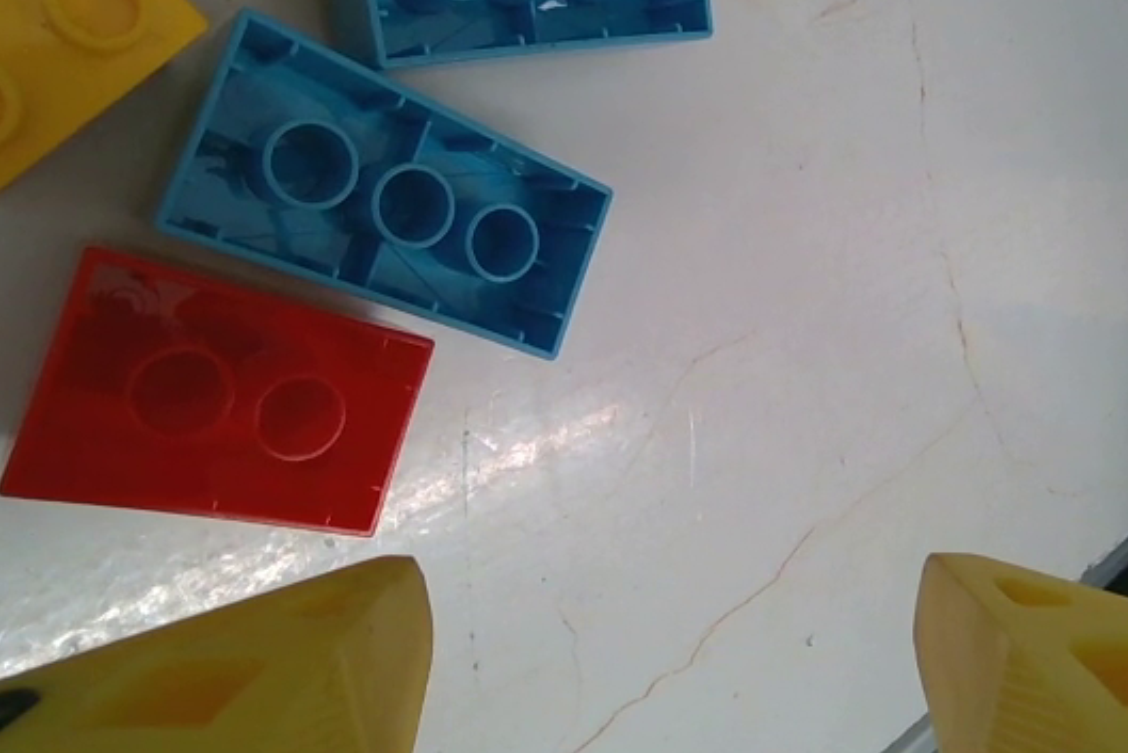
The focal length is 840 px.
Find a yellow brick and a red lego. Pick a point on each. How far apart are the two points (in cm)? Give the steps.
Yellow brick: at (82, 20), depth ≈ 8.7 cm
Red lego: at (195, 395), depth ≈ 11.3 cm
Difference across the image ≈ 4.3 cm
Depth difference = 11.3 − 8.7 = 2.6 cm
Distance = √(difference across the image² + depth difference²) = √(4.3² + 2.6²) = 5.0 cm
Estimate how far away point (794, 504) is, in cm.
21.9
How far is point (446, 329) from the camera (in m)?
0.157
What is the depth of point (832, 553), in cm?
23.0
